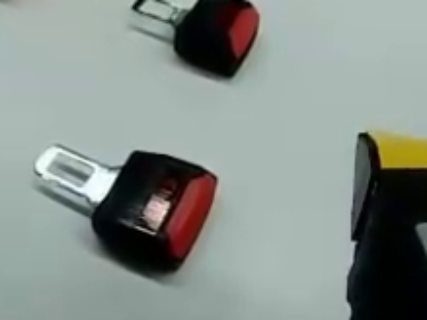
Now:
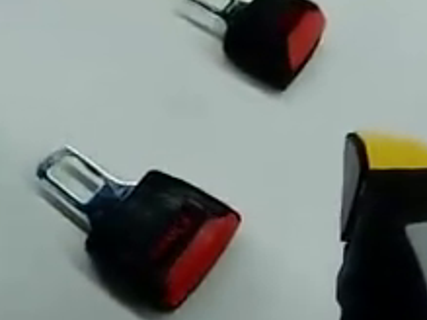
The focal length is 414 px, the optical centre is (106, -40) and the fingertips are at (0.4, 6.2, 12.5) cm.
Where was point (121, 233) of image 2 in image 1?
[119, 207]
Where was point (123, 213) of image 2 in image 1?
[117, 191]
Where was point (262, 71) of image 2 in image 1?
[210, 63]
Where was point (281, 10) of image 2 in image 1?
[220, 11]
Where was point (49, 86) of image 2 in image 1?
[29, 100]
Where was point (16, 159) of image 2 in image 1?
[12, 164]
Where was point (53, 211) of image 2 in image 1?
[53, 203]
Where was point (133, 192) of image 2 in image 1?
[122, 171]
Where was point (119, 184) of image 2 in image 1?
[109, 167]
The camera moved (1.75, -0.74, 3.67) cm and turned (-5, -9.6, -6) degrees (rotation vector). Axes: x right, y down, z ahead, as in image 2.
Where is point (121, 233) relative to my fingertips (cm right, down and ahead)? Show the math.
In image 1: (119, 207)
Lens distortion: too large to triangulate
Estimated depth ≈ 12.9 cm
Right of the camera ≈ 0.6 cm
Down from the camera ≈ 10.1 cm
Offset = (right, down, depth) - fingertips = (0.6, 10.1, 12.9) - (0.4, 6.2, 12.5) = (0.2, 3.9, 0.4) cm
Between the fingers? no
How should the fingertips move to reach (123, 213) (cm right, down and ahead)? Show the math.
In image 1: (117, 191)
Lens distortion: too large to triangulate
Estimated depth ≈ 13.6 cm
Right of the camera ≈ 0.6 cm
Down from the camera ≈ 9.6 cm
Offset = (right, down, depth) - fingertips = (0.6, 9.6, 13.6) - (0.4, 6.2, 12.5) = (0.2, 3.4, 1.1) cm
Between the fingers? no
